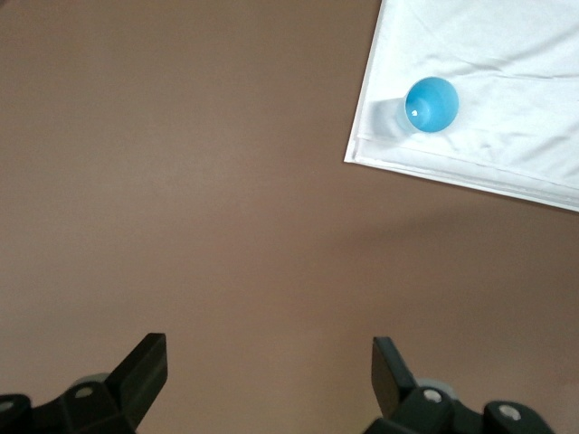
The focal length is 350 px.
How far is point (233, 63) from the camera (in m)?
0.563
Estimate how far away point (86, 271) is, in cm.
62.4
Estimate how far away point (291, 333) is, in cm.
62.8
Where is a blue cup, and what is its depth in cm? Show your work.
Pixel: (431, 103)
Opposite edges: (413, 86), (450, 123)
Apparent span = √((450 − 413)² + (123 − 86)²) = 52 px
Real span ≈ 7.5 cm
Depth = focal length × real span / apparent span = 350 × 7.5 / 52 = 50.5 cm
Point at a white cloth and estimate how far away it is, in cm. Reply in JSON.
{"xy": [507, 54], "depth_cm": 54.3}
